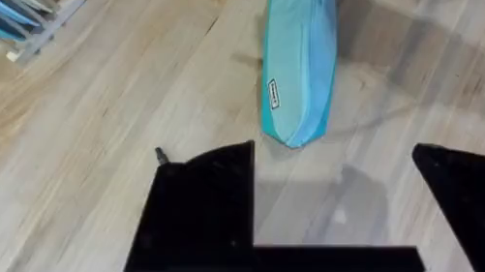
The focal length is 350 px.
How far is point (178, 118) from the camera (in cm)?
43.8
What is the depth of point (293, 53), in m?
0.367
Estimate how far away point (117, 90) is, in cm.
44.9
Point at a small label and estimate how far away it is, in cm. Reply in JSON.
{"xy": [273, 94], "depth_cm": 39.6}
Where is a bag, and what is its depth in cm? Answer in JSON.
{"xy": [301, 20], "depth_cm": 37.7}
